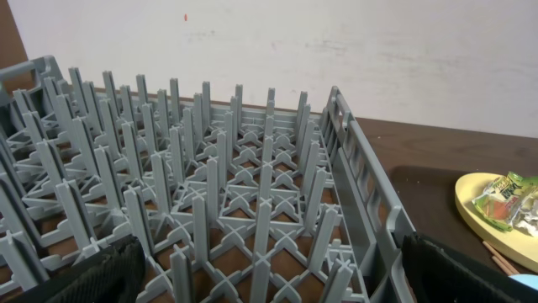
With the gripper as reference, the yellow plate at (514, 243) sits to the right.
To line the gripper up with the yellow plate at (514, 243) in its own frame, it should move 30 cm to the right and 17 cm down.
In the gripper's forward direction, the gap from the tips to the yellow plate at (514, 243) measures 18 cm.
